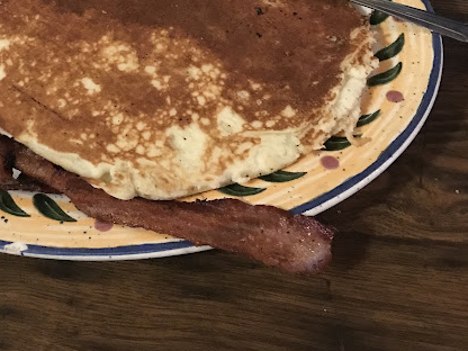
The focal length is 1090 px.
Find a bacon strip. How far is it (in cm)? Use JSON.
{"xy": [199, 219], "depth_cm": 57.0}
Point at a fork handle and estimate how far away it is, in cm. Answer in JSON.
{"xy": [394, 9], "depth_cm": 63.8}
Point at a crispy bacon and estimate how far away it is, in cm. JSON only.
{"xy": [93, 201], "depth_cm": 58.0}
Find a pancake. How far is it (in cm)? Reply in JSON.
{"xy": [160, 38], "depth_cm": 64.2}
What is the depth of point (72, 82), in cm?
62.5
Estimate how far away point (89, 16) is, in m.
0.655
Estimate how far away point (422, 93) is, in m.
0.617
